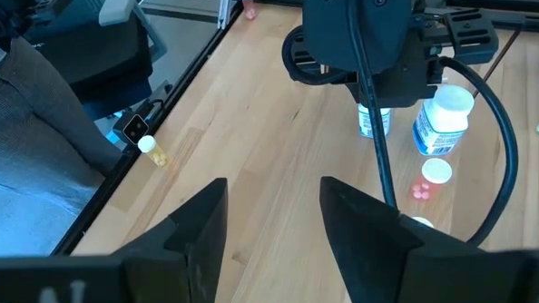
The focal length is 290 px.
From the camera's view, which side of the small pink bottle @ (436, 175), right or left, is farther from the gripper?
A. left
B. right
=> B.
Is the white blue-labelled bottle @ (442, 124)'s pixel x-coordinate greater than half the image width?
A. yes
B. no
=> A.
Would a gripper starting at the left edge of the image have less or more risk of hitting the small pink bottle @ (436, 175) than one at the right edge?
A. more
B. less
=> B.
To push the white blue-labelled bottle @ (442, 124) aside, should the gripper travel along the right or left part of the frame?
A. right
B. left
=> A.
